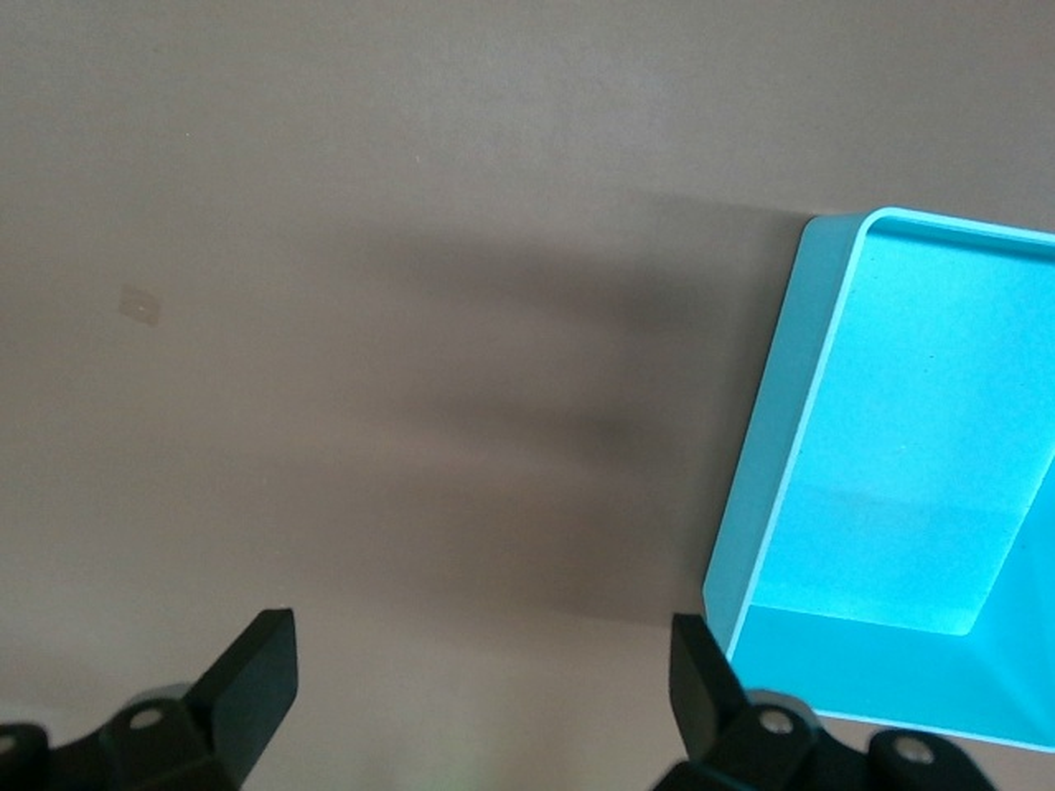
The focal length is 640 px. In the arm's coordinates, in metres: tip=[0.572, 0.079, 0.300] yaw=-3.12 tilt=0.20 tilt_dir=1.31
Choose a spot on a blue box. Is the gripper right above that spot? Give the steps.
Blue box: at (881, 584)
Going straight down, the gripper lands at: (534, 354)
Error right in the picture ≈ 0.271 m
Error up in the picture ≈ -0.186 m
Picture right, in the arm's axes = (cos(yaw), sin(yaw)) = (cos(-3.12), sin(-3.12)) = (-1.000, -0.022)
Picture up, in the arm's axes = (-sin(yaw), cos(yaw)) = (0.022, -1.000)
Move = error right * picture right + error up * picture up = 0.271 * (-1.000, -0.022) + (-0.186) * (0.022, -1.000) = (-0.275, 0.180) m
New position = tip + move = (0.572, 0.079) + (-0.275, 0.180) = (0.297, 0.259) m
Distance to move = sqrt((-0.275)^2 + 0.180^2) = 0.329 m
Lined up (within 0.02 m)? 0.329 >= 0.02, so no
